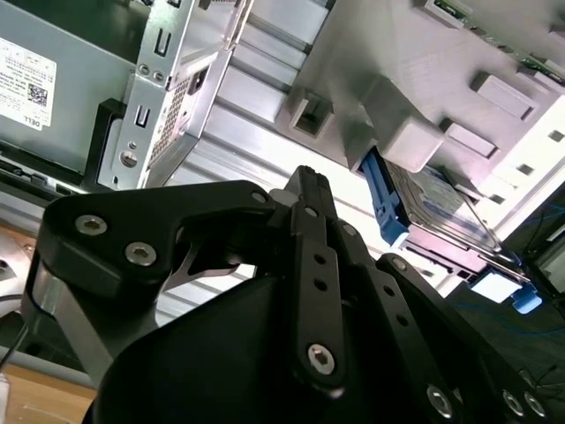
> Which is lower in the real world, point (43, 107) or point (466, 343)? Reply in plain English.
It's point (43, 107).
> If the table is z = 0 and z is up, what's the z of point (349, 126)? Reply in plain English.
It's 0.0 centimeters up.
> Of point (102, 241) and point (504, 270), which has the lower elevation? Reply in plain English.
It's point (504, 270).
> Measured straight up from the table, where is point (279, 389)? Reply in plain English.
It's 30.2 centimeters up.
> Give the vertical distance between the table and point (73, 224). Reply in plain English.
Its height is 28.2 centimeters.
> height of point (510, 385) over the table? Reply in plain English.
It's 28.4 centimeters up.
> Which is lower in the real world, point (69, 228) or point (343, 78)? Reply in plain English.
Point (343, 78) is lower.
